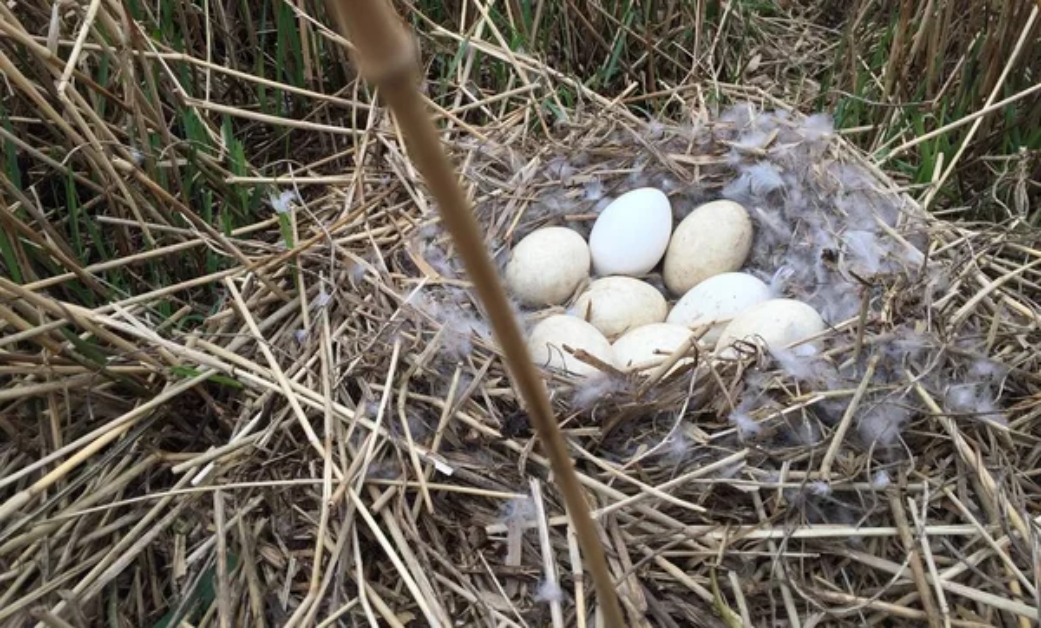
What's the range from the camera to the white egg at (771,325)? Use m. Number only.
1.070
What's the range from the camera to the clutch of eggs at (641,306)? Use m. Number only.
1.170
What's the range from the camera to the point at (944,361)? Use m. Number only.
1.021
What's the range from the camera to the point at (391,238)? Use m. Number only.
1.162
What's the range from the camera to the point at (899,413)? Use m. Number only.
0.988
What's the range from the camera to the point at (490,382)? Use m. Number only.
1.041
